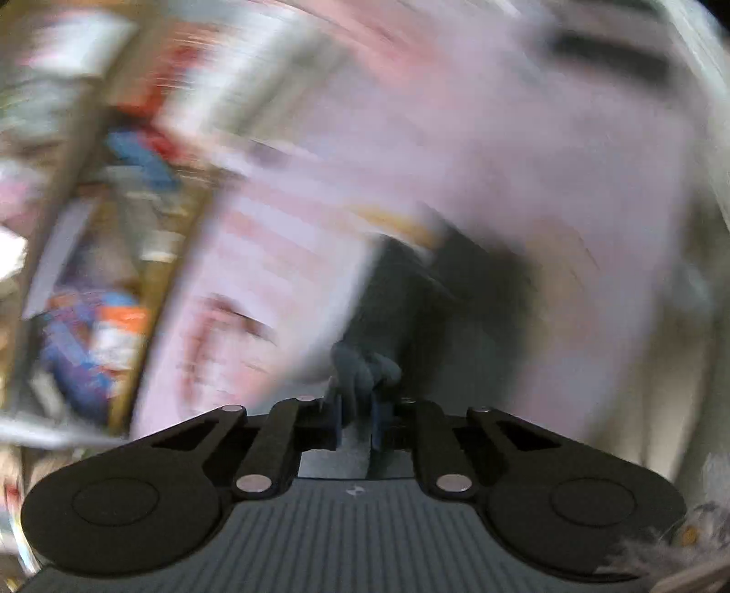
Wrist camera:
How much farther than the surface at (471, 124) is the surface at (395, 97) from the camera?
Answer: 7.5 cm
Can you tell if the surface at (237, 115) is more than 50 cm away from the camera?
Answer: no
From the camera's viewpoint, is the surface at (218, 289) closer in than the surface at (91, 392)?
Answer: yes
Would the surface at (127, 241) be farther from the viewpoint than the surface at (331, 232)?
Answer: yes
